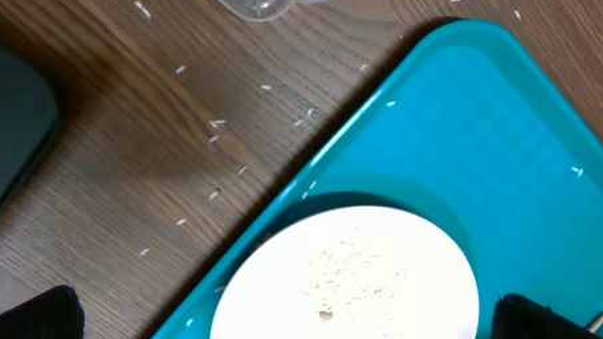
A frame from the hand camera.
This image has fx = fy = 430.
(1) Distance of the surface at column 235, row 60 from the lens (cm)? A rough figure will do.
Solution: Looking through the camera, the surface at column 235, row 60 is about 25 centimeters away.
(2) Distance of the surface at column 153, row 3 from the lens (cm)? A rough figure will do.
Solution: Looking through the camera, the surface at column 153, row 3 is about 23 centimeters away.
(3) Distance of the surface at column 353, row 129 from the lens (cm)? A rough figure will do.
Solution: Looking through the camera, the surface at column 353, row 129 is about 27 centimeters away.
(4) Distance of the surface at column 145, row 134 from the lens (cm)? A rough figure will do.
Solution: Looking through the camera, the surface at column 145, row 134 is about 25 centimeters away.
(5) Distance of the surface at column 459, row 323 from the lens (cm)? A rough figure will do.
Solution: Looking through the camera, the surface at column 459, row 323 is about 32 centimeters away.
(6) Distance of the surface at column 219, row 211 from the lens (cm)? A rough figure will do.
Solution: Looking through the camera, the surface at column 219, row 211 is about 27 centimeters away.
